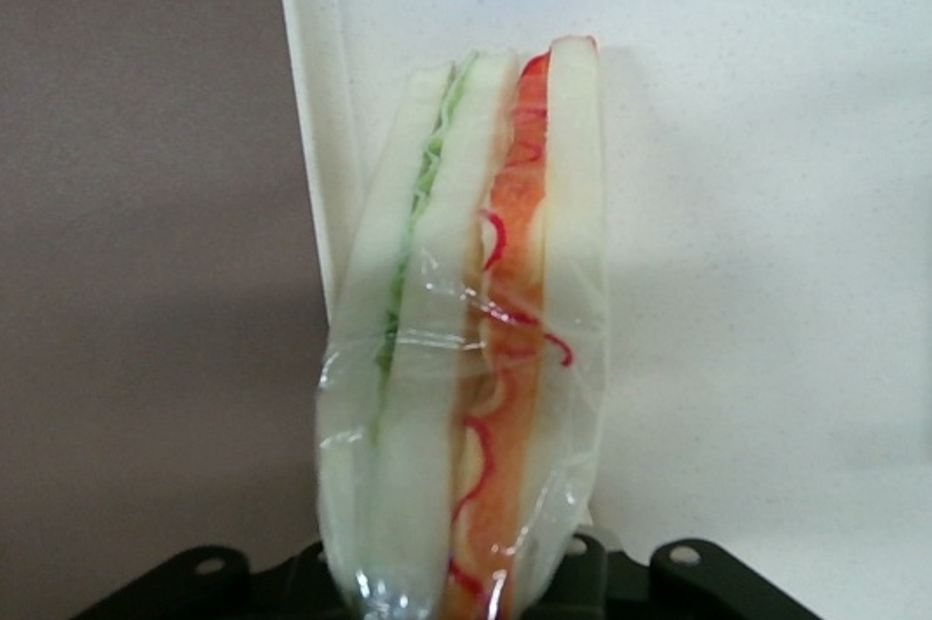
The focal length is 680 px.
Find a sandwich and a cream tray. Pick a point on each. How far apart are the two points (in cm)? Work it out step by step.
Sandwich: pixel (469, 366), depth ~ 11.0 cm
Cream tray: pixel (786, 107), depth ~ 17.1 cm
Gap across the image ~ 9.2 cm
Depth gap = 17.1 - 11.0 = 6.1 cm
Distance = sqrt(gap across the image**2 + depth gap**2) = sqrt(9.2**2 + 6.1**2) = 11.0 cm
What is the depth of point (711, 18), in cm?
16.9
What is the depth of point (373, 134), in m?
0.180
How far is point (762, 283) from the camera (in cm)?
17.9
